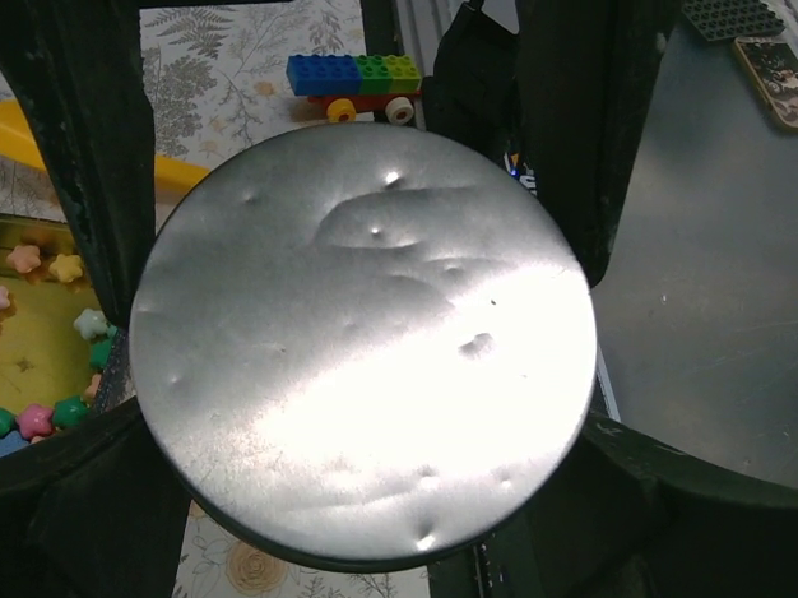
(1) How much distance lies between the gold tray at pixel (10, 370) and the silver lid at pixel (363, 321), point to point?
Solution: 39.7 centimetres
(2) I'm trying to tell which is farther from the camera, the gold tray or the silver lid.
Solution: The gold tray
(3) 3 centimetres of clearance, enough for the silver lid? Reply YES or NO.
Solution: NO
